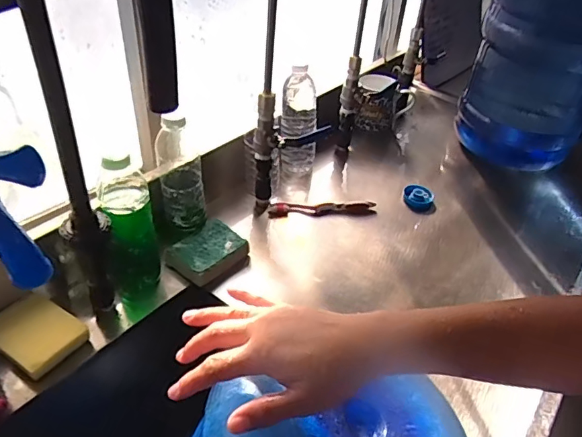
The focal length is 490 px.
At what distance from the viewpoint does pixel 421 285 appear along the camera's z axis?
0.73 m

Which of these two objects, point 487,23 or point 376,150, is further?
point 376,150

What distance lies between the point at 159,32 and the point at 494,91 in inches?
35.94

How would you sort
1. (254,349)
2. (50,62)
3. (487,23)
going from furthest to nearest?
(487,23)
(50,62)
(254,349)

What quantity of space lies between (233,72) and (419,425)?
0.64 metres

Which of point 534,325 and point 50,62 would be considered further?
point 50,62

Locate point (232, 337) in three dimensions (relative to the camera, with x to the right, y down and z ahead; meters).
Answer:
(-0.044, 0.091, 0.380)

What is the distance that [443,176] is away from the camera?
3.136 ft

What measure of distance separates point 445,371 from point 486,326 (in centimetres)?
4.8

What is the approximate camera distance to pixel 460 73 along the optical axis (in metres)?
1.46

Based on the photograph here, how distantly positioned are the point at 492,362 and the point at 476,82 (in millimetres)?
809

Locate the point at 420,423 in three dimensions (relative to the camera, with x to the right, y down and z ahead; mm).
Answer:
(121, 191, 450)

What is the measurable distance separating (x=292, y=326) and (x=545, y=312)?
0.20 meters

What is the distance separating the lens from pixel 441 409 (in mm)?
475

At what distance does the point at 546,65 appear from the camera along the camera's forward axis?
839 millimetres

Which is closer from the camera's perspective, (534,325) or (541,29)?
(534,325)

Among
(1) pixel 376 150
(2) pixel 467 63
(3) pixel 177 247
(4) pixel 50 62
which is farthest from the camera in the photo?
(2) pixel 467 63

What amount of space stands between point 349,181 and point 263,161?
315 mm

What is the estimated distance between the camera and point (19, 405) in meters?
0.59

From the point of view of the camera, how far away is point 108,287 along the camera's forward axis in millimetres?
646

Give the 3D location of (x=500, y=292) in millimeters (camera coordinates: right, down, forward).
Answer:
(321, 114, 731)

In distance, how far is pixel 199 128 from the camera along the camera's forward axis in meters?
0.84

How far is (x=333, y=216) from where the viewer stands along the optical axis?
83.8cm
